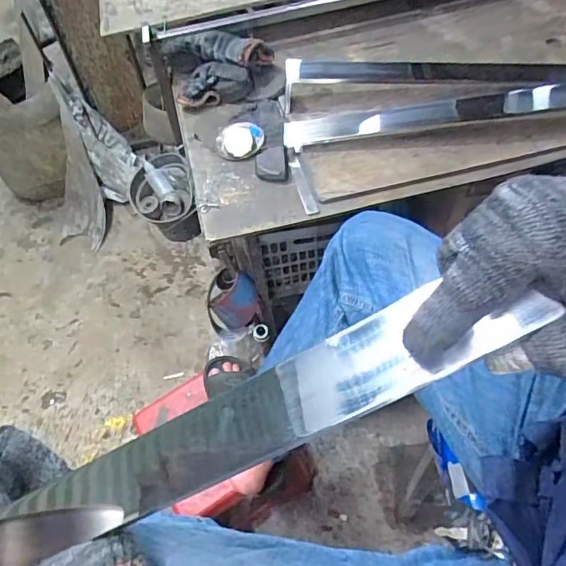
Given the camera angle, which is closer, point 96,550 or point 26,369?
point 96,550

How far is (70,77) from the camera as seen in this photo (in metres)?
1.586

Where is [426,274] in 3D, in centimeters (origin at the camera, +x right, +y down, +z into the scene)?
(16.4, -1.1, 58.5)

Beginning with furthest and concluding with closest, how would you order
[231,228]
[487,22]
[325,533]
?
[325,533] > [487,22] > [231,228]

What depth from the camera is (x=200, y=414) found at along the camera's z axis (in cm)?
35.1

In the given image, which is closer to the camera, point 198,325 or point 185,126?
point 185,126

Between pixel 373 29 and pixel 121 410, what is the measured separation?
1.064 metres

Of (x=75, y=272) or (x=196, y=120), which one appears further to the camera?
(x=75, y=272)

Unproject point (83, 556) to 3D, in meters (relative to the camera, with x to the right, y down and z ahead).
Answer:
(-0.129, 0.175, 0.343)

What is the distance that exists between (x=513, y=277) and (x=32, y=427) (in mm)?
1307

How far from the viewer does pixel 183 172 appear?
867 mm

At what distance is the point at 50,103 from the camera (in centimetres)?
139.2

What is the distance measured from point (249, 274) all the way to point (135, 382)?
501 mm

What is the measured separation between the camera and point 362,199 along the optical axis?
0.788m

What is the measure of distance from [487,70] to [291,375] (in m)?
0.760

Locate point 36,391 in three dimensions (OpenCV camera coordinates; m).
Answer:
(-0.639, 0.277, 1.328)

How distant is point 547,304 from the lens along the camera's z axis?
0.901ft

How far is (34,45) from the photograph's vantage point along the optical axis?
1.332 meters

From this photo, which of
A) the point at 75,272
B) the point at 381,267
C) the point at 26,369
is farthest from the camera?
the point at 75,272

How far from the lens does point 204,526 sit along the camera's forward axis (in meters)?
0.427

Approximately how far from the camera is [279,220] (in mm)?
767

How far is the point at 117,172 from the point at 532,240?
1.453 metres

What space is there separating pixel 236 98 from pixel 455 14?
49.4 centimetres
